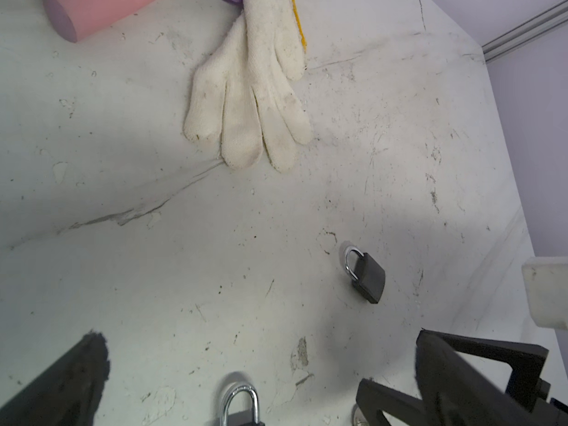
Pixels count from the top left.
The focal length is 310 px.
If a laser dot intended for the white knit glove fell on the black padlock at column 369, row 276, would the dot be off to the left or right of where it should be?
Right
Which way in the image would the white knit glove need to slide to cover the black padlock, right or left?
Right
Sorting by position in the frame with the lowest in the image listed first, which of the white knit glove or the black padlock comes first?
The black padlock
